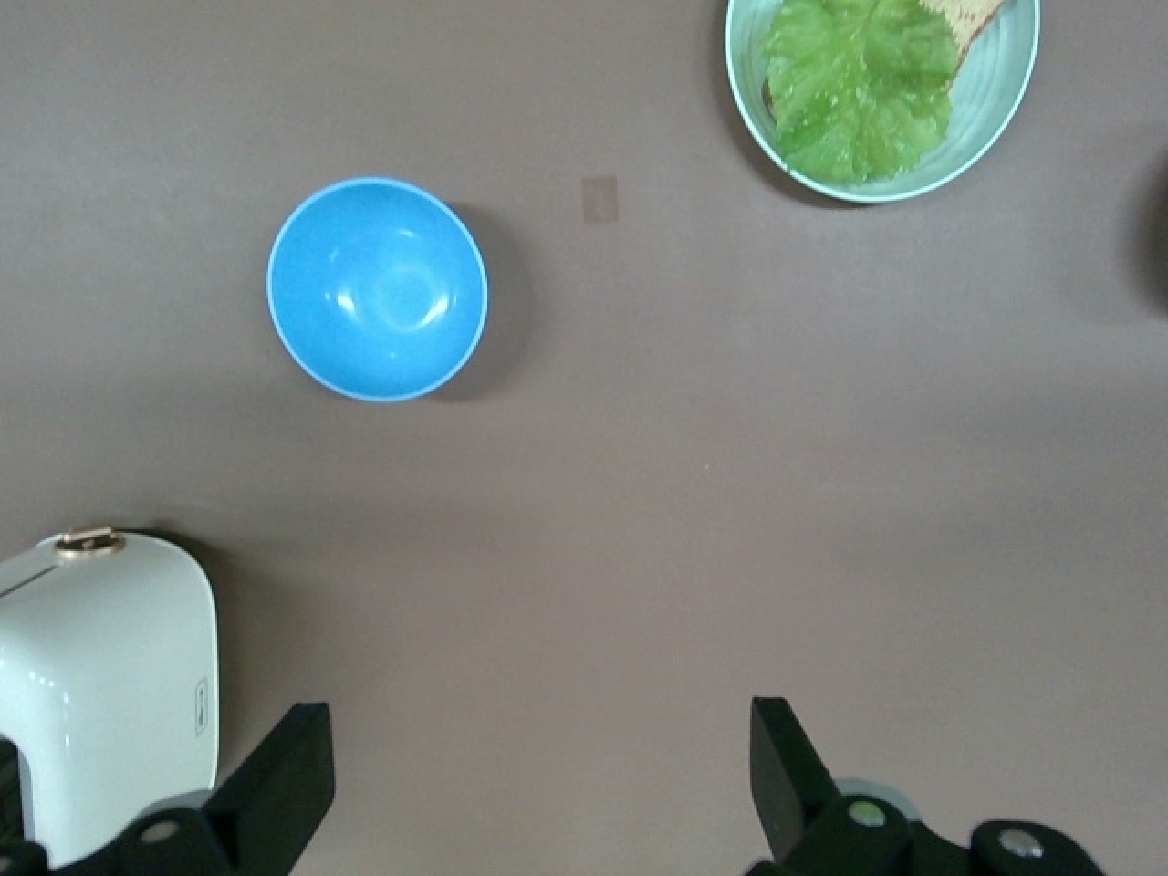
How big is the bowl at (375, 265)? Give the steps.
Physical span ≈ 13.5 cm
Opposite edges: (376, 177), (376, 400)
Span in pixels = 400 - 177 = 223 px
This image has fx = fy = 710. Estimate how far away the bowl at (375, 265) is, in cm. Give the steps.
Depth = focal length * physical span / span in pixels = 710 * 13.5 / 223 = 43.0 cm
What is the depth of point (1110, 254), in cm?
49.4
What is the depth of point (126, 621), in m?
0.427
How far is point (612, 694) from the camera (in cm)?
55.2
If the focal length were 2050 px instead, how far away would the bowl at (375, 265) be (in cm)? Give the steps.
Depth = focal length * physical span / span in pixels = 2050 * 13.5 / 223 = 124.1 cm
